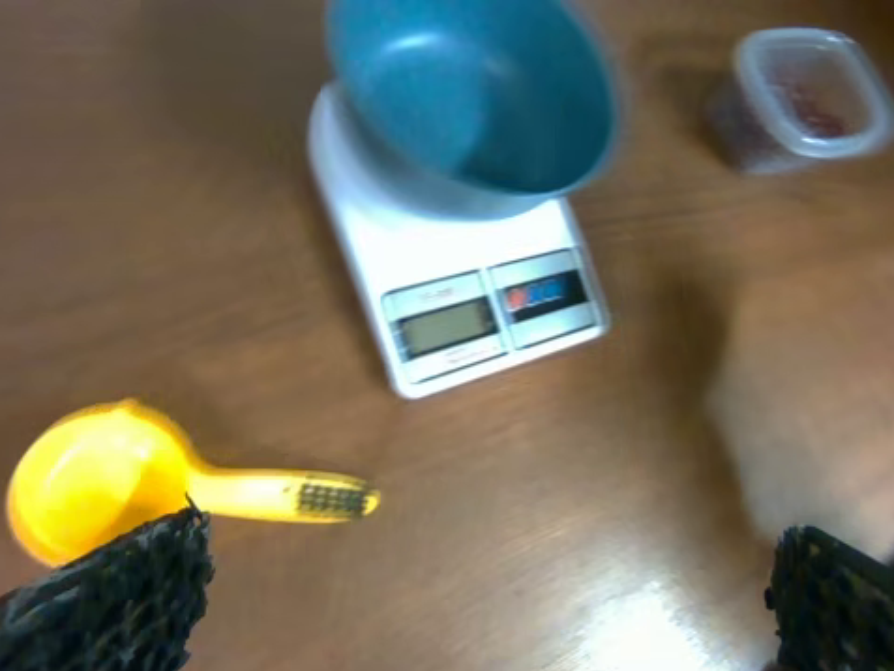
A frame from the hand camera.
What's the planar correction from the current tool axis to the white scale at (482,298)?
left 1.2 centimetres / down 7.1 centimetres
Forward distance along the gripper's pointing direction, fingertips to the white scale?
27.7 centimetres
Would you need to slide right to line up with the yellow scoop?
nope
